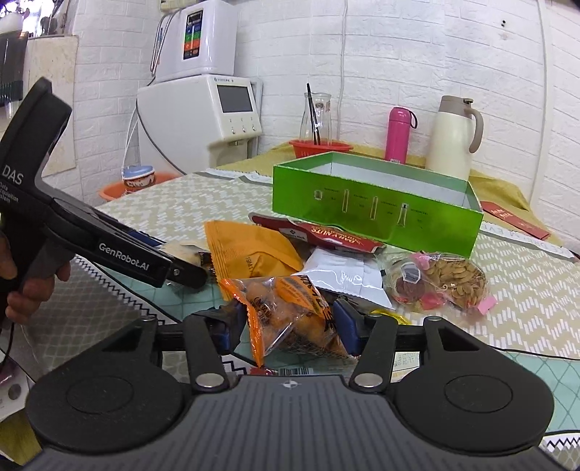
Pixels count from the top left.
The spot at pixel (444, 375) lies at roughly 5.2 centimeters from the camera.
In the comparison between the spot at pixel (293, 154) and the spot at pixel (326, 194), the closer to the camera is the spot at pixel (326, 194).
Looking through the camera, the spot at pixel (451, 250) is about 27.6 centimeters away.
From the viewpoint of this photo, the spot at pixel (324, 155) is 49.5 centimeters away.
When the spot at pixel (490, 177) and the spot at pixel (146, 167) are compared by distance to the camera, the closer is the spot at pixel (490, 177).
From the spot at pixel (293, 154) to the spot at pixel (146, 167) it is 48.5 centimeters.
